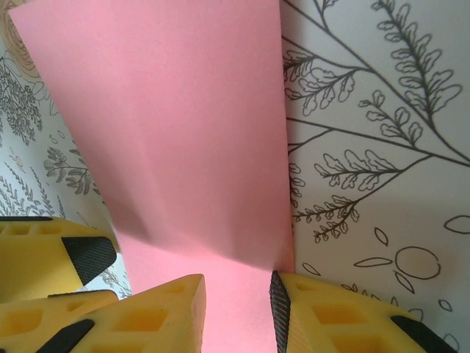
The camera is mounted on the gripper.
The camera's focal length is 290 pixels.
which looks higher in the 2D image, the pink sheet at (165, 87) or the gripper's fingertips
The pink sheet at (165, 87) is higher in the 2D image.
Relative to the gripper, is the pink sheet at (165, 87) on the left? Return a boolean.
True
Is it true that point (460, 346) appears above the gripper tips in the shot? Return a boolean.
False.
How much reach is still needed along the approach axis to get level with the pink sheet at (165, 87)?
Roughly 19 mm ahead of the tips.
